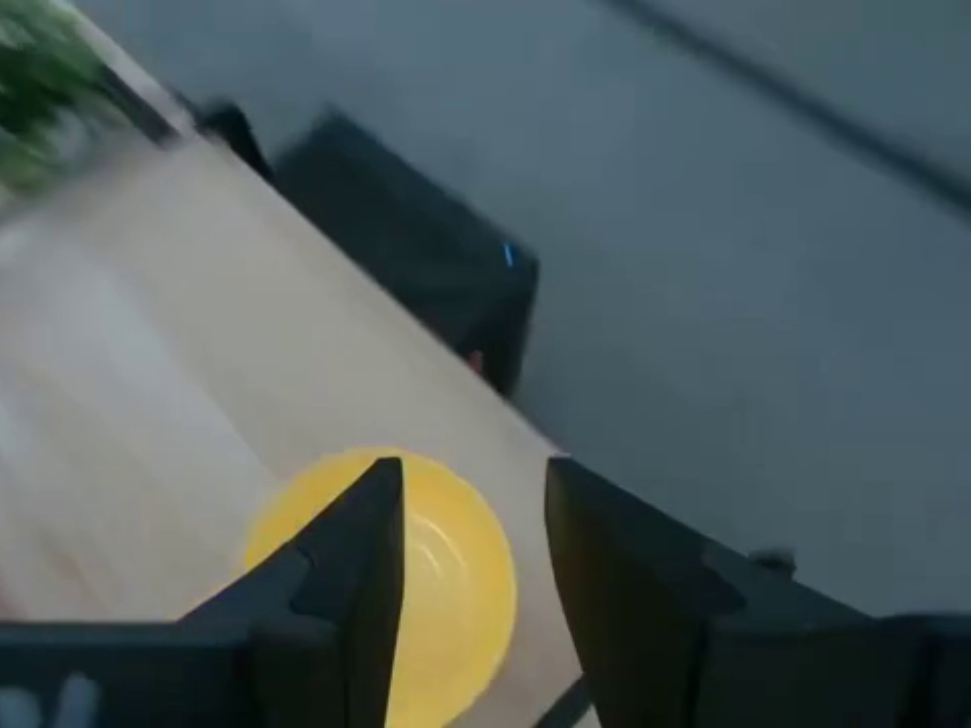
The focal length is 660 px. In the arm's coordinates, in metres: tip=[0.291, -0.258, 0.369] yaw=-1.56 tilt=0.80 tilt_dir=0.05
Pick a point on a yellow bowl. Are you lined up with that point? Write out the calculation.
Yellow bowl: pixel (460, 575)
Going straight down, the gripper lands at: (456, 600)
Offset right in the image ~ 0.001 m
Offset up in the image ~ 0.009 m
Image right, in the arm's axes = (cos(yaw), sin(yaw)) = (cos(-1.56), sin(-1.56)) = (0.011, -1.000)
Image up, in the arm's axes = (-sin(yaw), cos(yaw)) = (1.000, 0.011)
Move = offset right * image right + offset up * image up = 0.001 * (0.011, -1.000) + 0.009 * (1.000, 0.011) = (0.009, -0.001) m
Goal = tip + move = (0.291, -0.258) + (0.009, -0.001) = (0.300, -0.259) m
Length of the move = sqrt(0.009**2 + (-0.001)**2) = 0.009 m
Lined up (within 0.02 m)? 0.009 < 0.02, so yes
